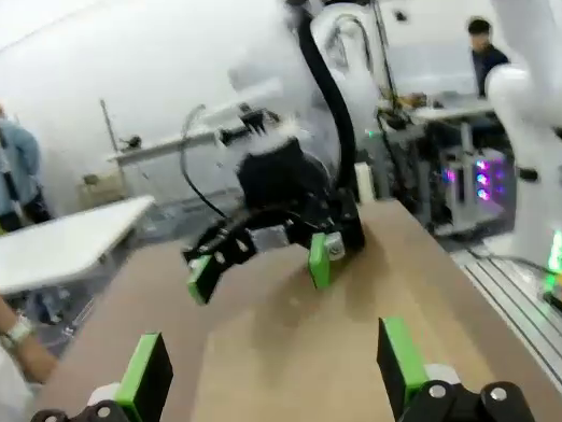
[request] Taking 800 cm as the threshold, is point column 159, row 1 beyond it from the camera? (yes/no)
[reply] No
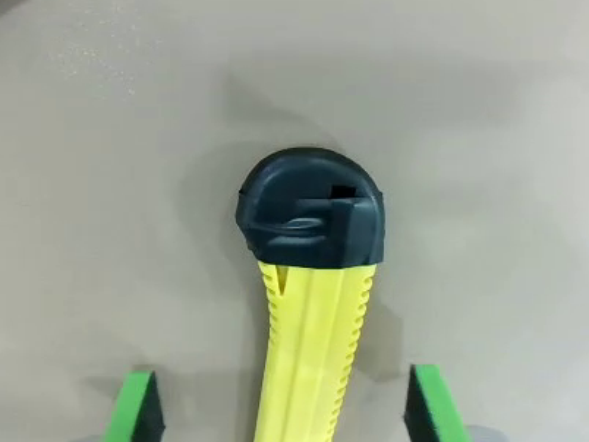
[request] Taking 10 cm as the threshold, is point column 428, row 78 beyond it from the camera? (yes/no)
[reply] Yes
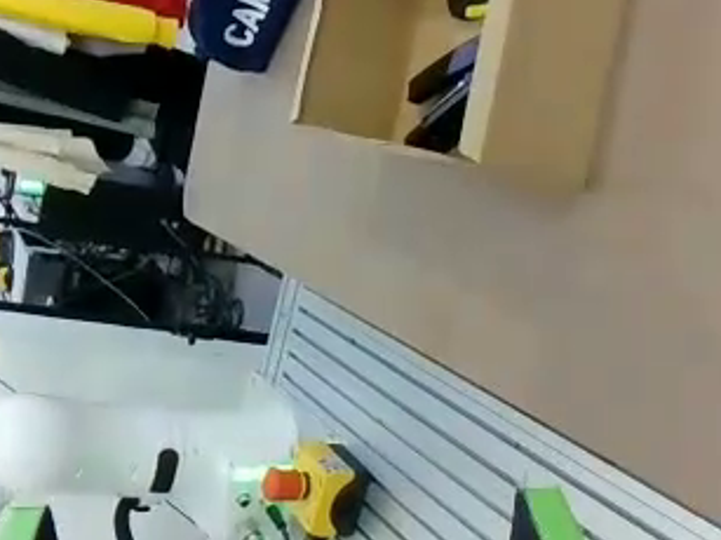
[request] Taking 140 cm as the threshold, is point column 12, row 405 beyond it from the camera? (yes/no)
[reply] No
